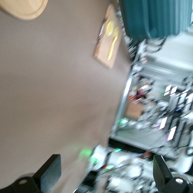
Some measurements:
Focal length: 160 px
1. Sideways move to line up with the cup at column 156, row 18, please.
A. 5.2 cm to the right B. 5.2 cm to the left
A. 5.2 cm to the right
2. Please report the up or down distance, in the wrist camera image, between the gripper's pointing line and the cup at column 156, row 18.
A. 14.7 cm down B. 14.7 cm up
B. 14.7 cm up
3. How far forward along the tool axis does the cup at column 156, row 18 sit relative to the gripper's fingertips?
1.4 cm.
